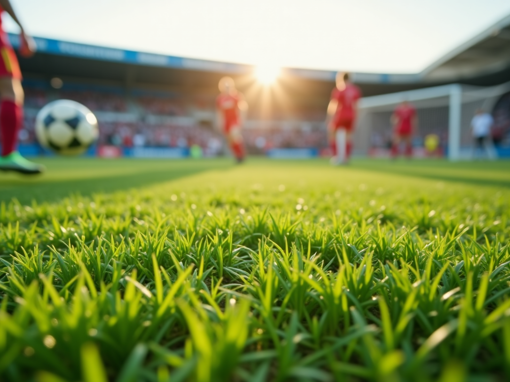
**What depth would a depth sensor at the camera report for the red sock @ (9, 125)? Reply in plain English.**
2.16 m, roughly.

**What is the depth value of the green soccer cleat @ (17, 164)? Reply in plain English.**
Its depth is about 2.20 m.

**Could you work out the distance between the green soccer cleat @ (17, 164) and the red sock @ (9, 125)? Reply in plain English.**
Roughly 0.20 m in a straight line.

